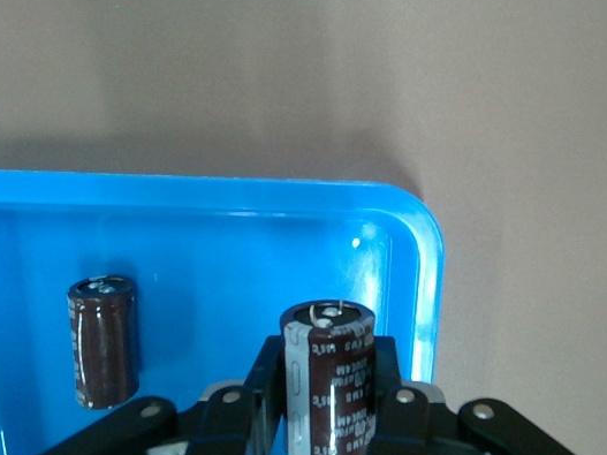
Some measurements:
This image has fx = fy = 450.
Prompt: Straight-line distance, the tray at <219, 255> to the brown electrolytic capacitor at <101, 301>? Reply in plain English.
Response: Straight-line distance, the tray at <219, 255> to the brown electrolytic capacitor at <101, 301>: 5.8 cm.

Prompt: how long the brown electrolytic capacitor at <101, 301> in real life
Use a full sentence.
Response: The maximum extent of the brown electrolytic capacitor at <101, 301> is roughly 6.6 cm.

Prompt: camera to the tray at <219, 255> distance pls
Use a full sentence.
Response: The depth of the tray at <219, 255> is 23.7 cm.

